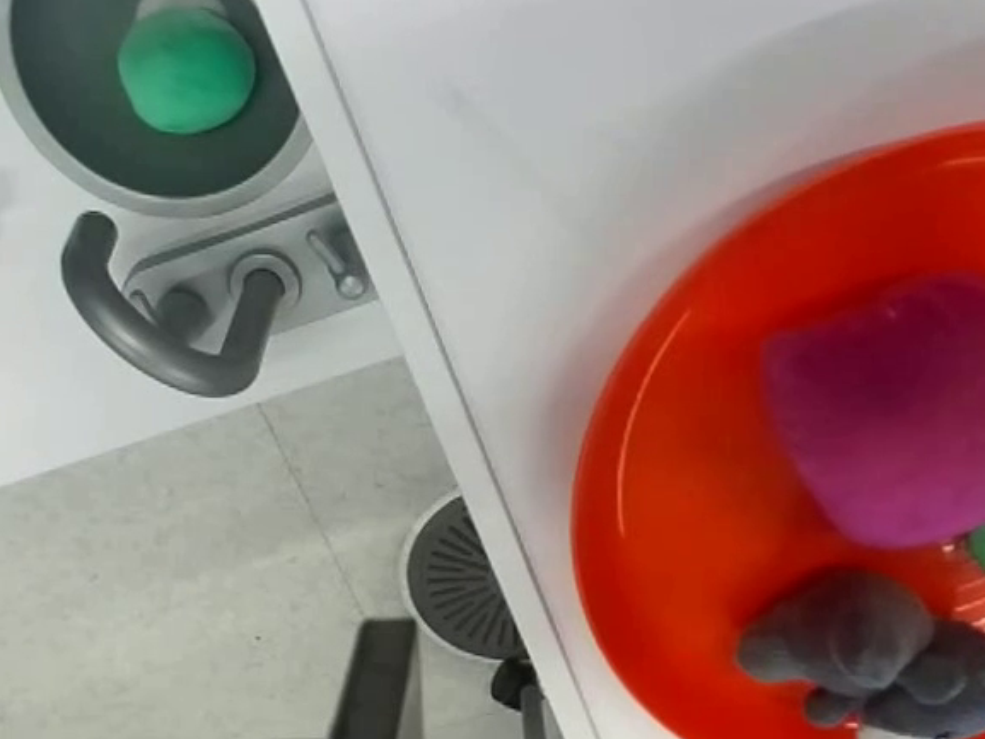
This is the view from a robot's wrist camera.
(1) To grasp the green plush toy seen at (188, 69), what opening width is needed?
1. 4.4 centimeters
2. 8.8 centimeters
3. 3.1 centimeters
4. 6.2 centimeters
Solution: 4
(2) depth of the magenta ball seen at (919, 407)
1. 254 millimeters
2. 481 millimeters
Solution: 1
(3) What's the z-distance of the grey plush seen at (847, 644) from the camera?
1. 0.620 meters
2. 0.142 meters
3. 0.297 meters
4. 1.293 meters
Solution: 3
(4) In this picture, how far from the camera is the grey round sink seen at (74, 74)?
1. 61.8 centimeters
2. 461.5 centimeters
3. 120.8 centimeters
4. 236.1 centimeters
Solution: 1
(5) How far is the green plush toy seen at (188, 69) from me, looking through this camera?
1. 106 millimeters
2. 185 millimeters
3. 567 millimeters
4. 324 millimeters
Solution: 3
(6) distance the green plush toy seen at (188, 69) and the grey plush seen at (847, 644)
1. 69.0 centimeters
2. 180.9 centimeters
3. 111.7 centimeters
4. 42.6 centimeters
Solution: 4
